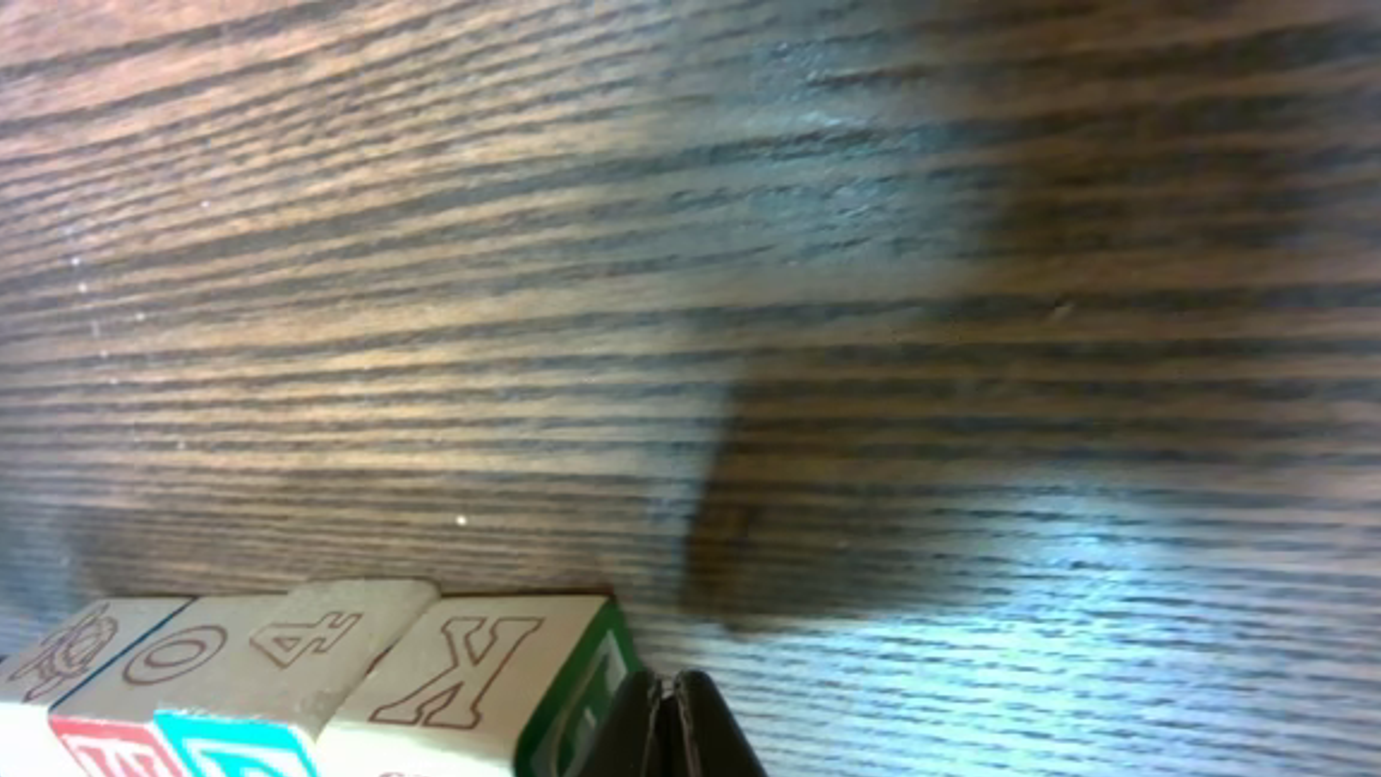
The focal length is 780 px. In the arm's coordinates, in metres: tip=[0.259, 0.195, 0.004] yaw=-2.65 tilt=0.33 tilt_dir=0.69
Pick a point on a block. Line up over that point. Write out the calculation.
Block: pixel (3, 706)
Where the gripper would land: (695, 639)
Offset right in the picture: about -0.110 m
Offset up in the picture: about -0.025 m
Picture right, in the arm's axes = (cos(yaw), sin(yaw)) = (cos(-2.65), sin(-2.65)) = (-0.882, -0.472)
Picture up, in the arm's axes = (-sin(yaw), cos(yaw)) = (0.472, -0.882)
Move = offset right * picture right + offset up * picture up = -0.110 * (-0.882, -0.472) + (-0.025) * (0.472, -0.882) = (0.085, 0.074) m
Goal = tip + move = (0.259, 0.195) + (0.085, 0.074) = (0.344, 0.269) m
Length of the move = sqrt(0.085^2 + 0.074^2) = 0.113 m
Lined up before moving (within 0.02 m)? 0.113 >= 0.02, so no
